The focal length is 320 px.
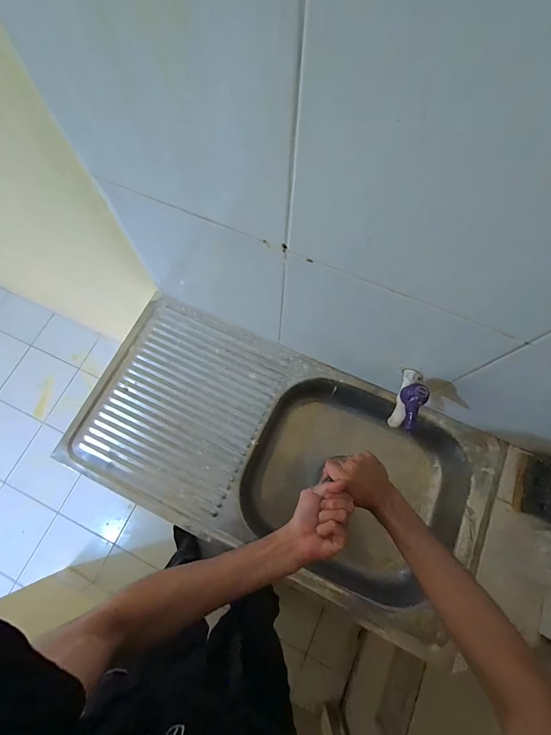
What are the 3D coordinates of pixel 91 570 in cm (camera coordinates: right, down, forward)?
(-76.2, 84.3, 127.0)

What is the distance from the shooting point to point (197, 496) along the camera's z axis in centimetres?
59.5

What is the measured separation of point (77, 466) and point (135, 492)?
0.432 ft

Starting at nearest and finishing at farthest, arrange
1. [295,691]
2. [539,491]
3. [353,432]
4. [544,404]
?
[544,404], [539,491], [353,432], [295,691]

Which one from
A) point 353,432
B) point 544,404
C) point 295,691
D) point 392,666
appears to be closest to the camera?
point 544,404

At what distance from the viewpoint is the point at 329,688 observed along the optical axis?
3.710ft

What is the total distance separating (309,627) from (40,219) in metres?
2.055

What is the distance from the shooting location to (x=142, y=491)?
602mm

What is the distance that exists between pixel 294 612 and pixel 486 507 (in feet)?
3.372

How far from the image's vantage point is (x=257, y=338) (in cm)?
69.5

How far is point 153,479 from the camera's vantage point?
607 millimetres

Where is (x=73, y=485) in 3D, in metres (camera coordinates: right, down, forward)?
(-0.924, 0.543, 1.411)

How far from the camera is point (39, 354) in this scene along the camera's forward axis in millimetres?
1653

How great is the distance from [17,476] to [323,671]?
1521mm

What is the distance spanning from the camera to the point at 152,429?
2.105 feet

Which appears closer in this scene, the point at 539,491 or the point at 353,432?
the point at 539,491

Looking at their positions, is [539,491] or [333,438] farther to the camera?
[333,438]

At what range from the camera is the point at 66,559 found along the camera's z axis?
131.9cm

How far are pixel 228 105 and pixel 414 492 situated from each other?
2.439 ft

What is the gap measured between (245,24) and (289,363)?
49.1 centimetres

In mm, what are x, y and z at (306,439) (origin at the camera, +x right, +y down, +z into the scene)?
(72, 171, 746)

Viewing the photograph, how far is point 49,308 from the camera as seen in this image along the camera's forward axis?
63.32 inches

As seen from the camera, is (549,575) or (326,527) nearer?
(326,527)
